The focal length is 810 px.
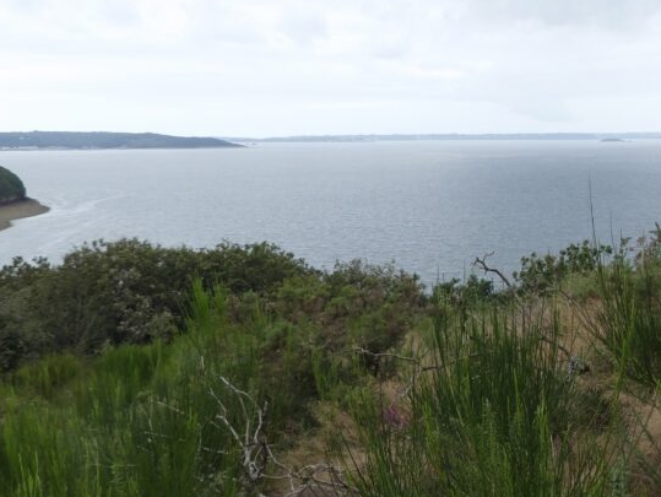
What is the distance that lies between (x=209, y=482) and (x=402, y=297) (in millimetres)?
6595

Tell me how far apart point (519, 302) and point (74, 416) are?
2.23 metres

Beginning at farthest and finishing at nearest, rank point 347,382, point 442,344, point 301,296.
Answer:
point 301,296
point 347,382
point 442,344

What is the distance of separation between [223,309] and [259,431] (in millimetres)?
2986

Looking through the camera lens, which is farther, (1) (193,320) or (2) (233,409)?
(1) (193,320)

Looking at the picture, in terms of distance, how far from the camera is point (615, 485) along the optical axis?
2242 mm

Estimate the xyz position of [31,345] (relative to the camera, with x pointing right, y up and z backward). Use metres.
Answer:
(-4.18, -1.37, -11.75)

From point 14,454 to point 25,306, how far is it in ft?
29.9

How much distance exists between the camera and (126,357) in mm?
6899

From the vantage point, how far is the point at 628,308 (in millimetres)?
3493

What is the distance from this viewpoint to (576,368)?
3764 mm

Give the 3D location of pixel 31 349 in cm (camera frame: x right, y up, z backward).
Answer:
(-418, -142, -1176)

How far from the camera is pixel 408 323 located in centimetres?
789

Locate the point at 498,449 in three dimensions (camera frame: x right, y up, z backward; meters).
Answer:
(0.41, -0.50, -1.96)

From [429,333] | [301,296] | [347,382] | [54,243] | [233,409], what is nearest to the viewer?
[429,333]

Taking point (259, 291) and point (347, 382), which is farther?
point (259, 291)

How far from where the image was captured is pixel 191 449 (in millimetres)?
3098

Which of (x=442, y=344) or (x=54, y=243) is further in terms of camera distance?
(x=54, y=243)

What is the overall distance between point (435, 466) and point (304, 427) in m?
3.02

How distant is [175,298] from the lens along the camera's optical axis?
41.3 feet

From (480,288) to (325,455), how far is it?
126 centimetres

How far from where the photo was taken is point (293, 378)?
6.19 m

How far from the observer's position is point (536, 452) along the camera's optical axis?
199cm
